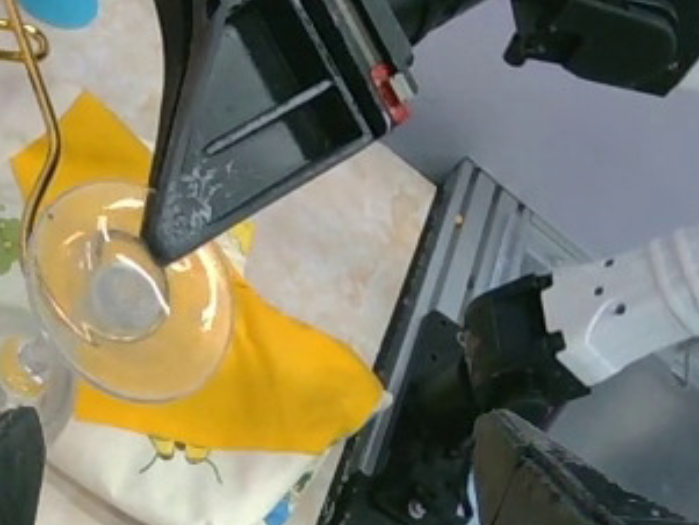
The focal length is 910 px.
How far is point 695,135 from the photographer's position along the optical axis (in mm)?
848

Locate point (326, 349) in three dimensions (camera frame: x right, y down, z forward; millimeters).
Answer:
(-17, 59, 610)

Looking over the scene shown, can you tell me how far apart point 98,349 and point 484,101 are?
66.4 centimetres

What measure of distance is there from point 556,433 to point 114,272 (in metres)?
0.588

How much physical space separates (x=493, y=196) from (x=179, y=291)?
0.667 meters

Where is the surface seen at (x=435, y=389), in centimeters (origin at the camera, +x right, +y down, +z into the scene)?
(6.1, 9.2, 66.6)

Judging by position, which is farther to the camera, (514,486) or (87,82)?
(87,82)

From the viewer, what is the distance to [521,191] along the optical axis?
0.934m

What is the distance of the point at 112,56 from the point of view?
27.93 inches

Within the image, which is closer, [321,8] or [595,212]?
[321,8]

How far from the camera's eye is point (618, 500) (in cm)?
10.6

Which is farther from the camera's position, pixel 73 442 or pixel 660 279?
pixel 660 279

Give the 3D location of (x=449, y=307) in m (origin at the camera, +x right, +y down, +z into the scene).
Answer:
(0.083, 0.039, 0.785)

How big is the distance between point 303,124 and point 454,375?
0.382 m

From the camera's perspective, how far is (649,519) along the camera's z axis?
0.329 feet

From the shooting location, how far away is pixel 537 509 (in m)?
0.116

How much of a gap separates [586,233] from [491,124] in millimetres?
155

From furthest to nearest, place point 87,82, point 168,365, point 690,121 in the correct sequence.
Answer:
1. point 690,121
2. point 87,82
3. point 168,365

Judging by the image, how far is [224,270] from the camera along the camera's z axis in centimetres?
29.9

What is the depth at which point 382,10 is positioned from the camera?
0.299m

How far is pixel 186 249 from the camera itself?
276mm

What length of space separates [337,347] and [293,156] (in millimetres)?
331

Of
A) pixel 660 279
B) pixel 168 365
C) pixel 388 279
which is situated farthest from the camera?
pixel 388 279
